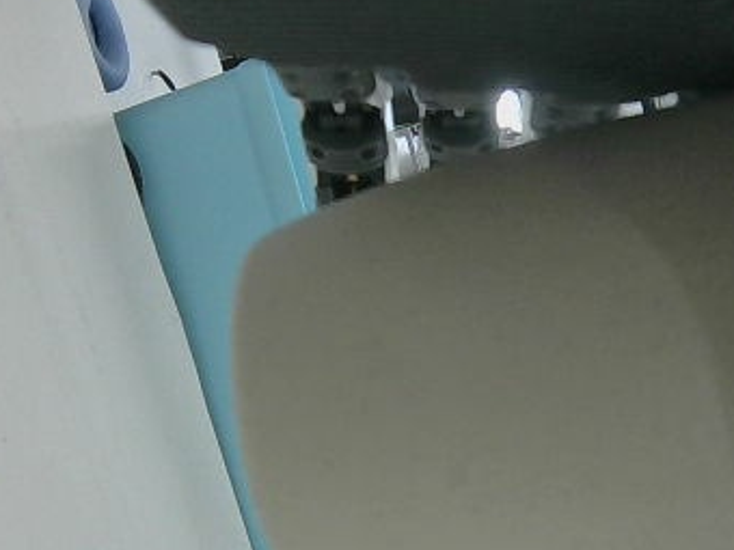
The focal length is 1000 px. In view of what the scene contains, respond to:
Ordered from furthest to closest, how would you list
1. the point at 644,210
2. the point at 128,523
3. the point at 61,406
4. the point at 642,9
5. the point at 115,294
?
the point at 115,294, the point at 128,523, the point at 61,406, the point at 644,210, the point at 642,9

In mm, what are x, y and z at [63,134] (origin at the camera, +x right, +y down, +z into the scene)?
(-142, -65, 490)

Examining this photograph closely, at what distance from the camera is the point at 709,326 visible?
0.098m

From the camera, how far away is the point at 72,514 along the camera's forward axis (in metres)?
0.395

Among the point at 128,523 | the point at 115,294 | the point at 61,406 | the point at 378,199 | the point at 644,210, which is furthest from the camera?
the point at 115,294

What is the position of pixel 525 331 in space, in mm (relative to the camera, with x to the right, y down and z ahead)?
(17, 6, 107)

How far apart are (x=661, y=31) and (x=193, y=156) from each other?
499 mm

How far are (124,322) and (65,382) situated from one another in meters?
0.082

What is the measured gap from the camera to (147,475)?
1.554ft

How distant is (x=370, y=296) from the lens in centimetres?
12.0

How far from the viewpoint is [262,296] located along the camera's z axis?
0.428ft

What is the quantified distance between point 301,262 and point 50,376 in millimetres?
307

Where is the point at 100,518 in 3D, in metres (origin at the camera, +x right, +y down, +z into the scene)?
(-0.109, 0.101, 0.416)

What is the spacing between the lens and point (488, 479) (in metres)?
0.108

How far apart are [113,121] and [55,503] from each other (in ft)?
0.798

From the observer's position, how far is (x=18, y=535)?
1.160ft

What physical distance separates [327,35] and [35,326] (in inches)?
13.56

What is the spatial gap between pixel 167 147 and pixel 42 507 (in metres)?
0.252

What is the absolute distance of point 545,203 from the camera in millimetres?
113

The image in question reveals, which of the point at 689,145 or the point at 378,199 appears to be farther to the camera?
the point at 378,199

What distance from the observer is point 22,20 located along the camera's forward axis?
0.483m

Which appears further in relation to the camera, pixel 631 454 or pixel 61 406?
pixel 61 406

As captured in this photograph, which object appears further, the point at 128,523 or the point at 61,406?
the point at 128,523
